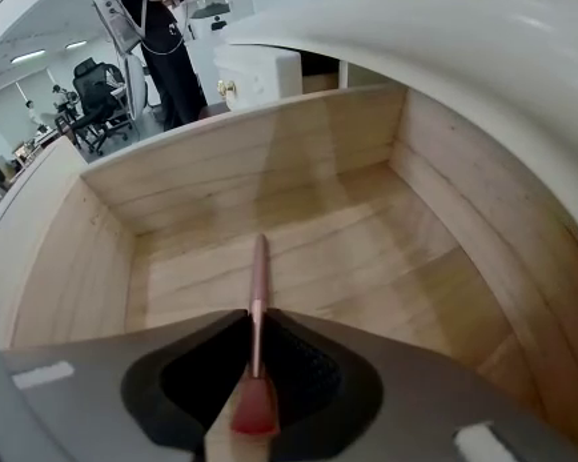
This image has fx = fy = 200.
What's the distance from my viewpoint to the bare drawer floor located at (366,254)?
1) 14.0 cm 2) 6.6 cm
1
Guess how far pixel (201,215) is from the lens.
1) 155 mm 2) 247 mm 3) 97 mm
1
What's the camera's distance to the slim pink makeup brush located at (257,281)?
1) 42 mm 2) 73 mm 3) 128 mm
3
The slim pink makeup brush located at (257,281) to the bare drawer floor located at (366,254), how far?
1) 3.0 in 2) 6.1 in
1
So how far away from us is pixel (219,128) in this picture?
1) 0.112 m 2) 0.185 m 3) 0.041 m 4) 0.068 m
1
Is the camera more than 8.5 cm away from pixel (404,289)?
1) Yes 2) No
1
